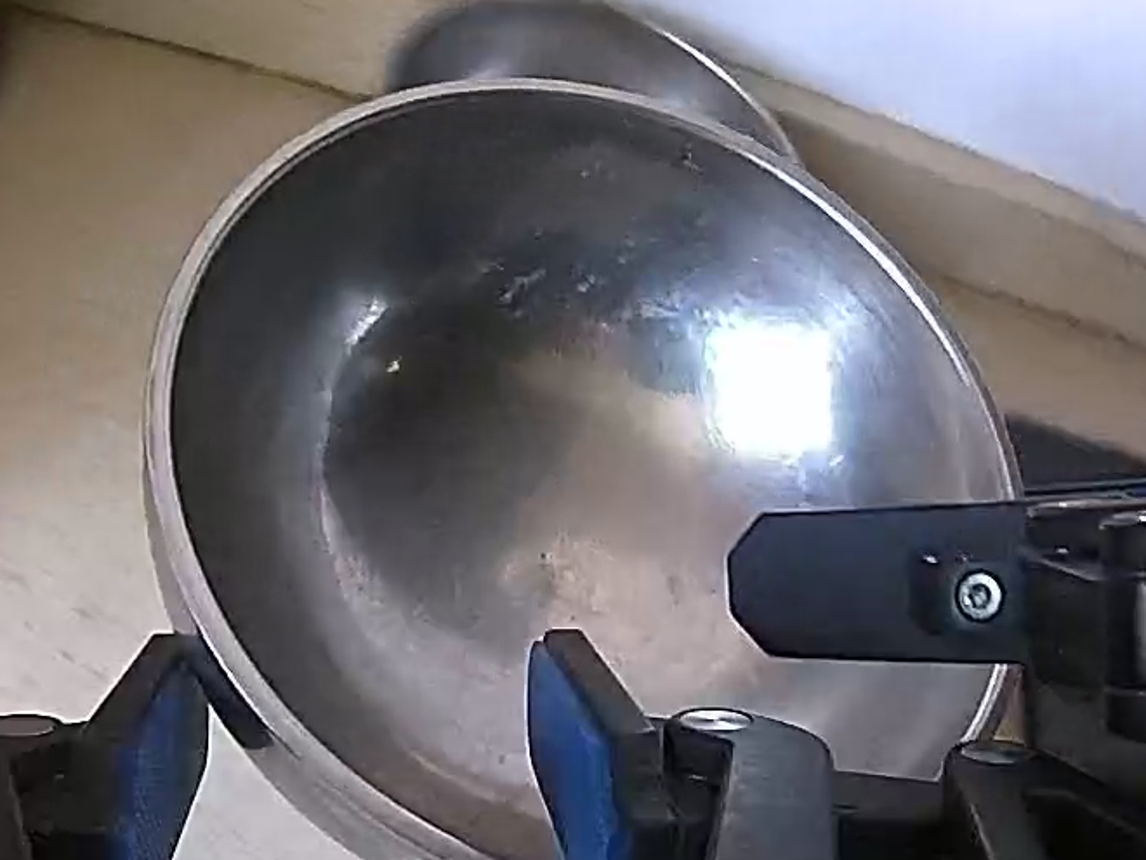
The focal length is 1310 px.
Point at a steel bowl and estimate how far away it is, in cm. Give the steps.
Pixel: (506, 33)
Edge pixels: (413, 27), (745, 88)
Size in the image = sqrt((745 - 413)**2 + (88 - 27)**2) = 338 px
True size ~ 9.0 cm
Depth = focal length * true size / size in the image = 1310 * 9.0 / 338 = 34.9 cm
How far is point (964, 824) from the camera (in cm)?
8.3
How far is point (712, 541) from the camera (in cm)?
18.6
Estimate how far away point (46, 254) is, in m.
0.31
